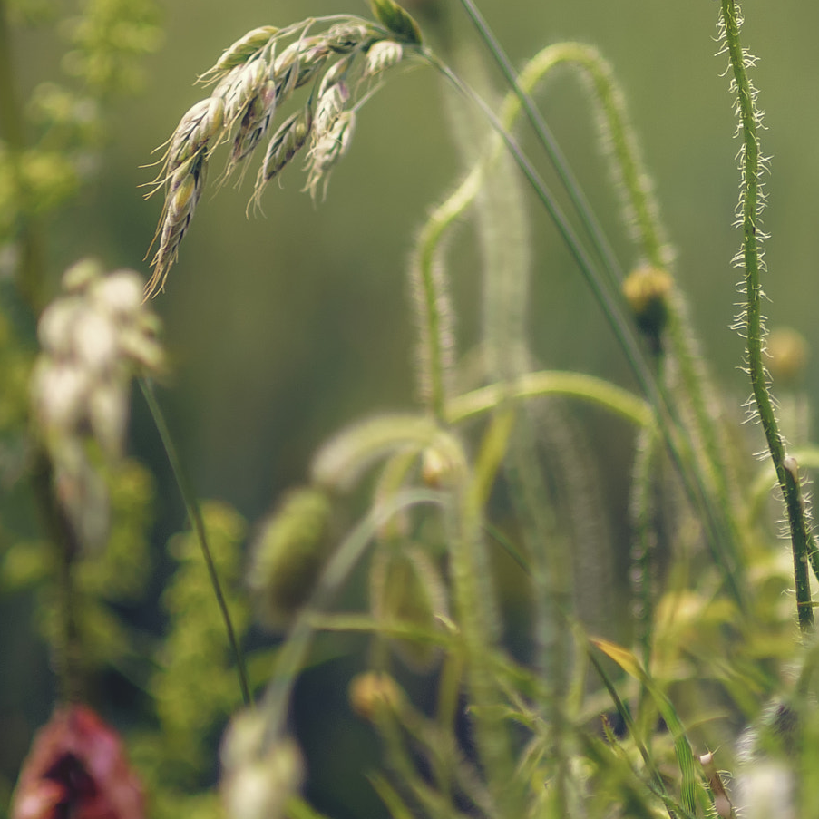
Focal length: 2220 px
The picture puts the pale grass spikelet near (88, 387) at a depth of 284 millimeters.
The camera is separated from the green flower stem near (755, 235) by 368 millimeters.
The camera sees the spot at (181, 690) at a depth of 510 millimeters.
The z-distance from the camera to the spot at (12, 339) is 500 millimeters.
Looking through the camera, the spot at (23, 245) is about 477 millimeters away.
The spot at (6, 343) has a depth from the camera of 490 millimeters.
